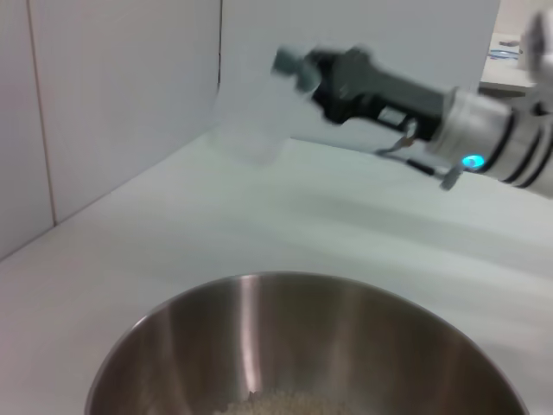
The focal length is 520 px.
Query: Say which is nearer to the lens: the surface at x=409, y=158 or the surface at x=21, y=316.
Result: The surface at x=21, y=316.
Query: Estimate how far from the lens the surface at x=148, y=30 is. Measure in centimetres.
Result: ~63.1cm.
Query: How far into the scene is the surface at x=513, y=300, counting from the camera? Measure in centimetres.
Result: ~50.5cm.
